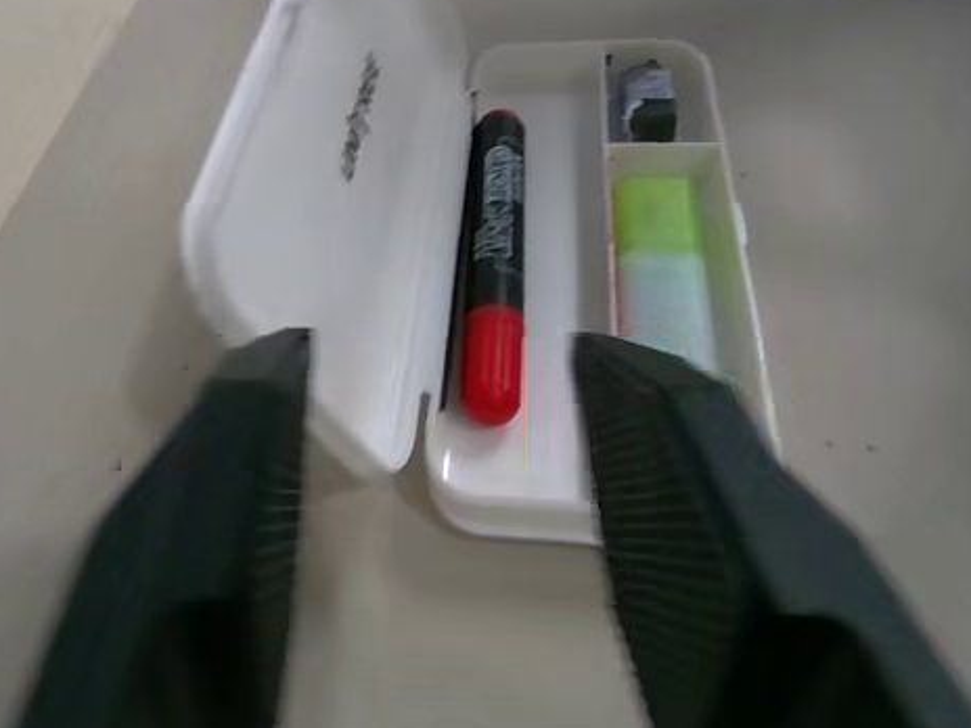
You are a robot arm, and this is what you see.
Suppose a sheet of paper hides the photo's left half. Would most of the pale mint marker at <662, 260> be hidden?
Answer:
no
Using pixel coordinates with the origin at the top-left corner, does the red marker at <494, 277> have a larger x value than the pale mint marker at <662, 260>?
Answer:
no
